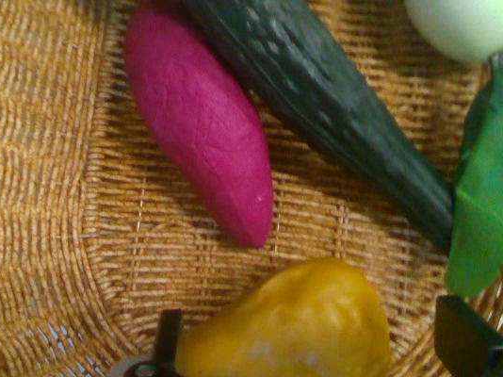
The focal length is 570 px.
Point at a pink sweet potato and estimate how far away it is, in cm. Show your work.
Position in the image: (202, 118)
Opposite edges: (130, 24), (272, 213)
Apparent size = sqrt((272 - 130)**2 + (213 - 24)**2) = 236 px
Physical size ~ 9.3 cm
Distance = focal length * physical size / apparent size = 570 * 9.3 / 236 = 22.5 cm
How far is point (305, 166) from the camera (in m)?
0.256
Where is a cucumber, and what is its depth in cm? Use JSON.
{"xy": [343, 99], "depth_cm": 20.8}
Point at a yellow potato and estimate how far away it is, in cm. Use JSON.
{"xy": [292, 336], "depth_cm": 20.1}
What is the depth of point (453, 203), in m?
0.229
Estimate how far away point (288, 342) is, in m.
0.201
